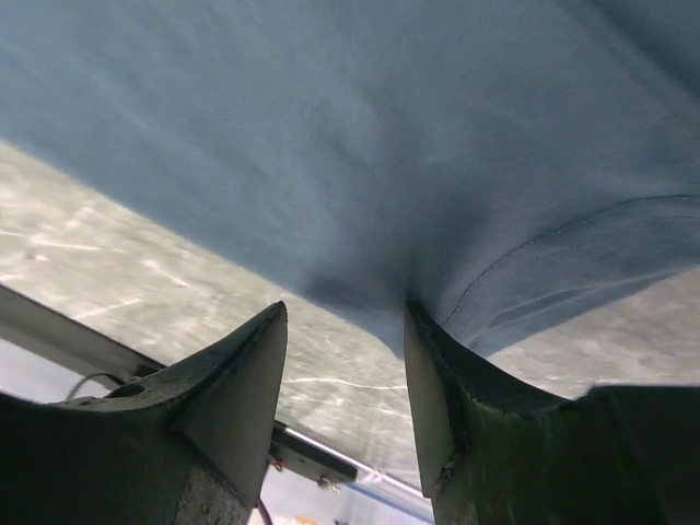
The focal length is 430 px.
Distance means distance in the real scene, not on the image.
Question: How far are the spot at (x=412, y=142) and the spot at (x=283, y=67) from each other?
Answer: around 3.5cm

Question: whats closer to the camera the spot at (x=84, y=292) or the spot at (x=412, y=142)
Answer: the spot at (x=412, y=142)

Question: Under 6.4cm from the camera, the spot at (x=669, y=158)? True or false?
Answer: false

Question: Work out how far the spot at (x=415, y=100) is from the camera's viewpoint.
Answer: around 9.7cm

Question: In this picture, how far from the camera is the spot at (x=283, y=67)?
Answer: around 10.1cm

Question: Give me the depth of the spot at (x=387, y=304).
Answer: around 15.9cm

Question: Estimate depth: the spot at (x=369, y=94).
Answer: around 9.9cm

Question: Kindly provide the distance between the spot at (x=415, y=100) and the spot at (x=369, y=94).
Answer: around 1.1cm

